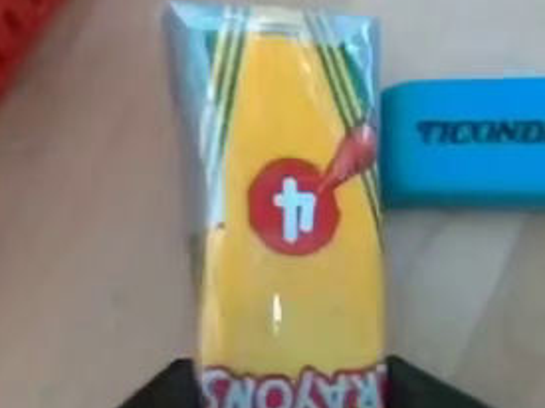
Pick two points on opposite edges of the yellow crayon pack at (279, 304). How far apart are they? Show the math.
Physical span ≈ 2.6 cm
Edge pixels: (199, 310), (382, 297)
Apparent span = √((382 − 199)² + (310 − 297)²) = 183 px
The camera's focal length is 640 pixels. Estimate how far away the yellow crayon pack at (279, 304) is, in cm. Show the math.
Depth = focal length × physical span ÷ apparent span = 640 × 2.6 ÷ 183 = 9.1 cm
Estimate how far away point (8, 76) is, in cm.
13.0
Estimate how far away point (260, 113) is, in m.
0.091
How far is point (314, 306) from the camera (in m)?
0.090
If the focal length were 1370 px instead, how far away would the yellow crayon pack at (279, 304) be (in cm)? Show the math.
Depth = focal length × physical span ÷ apparent span = 1370 × 2.6 ÷ 183 = 19.5 cm
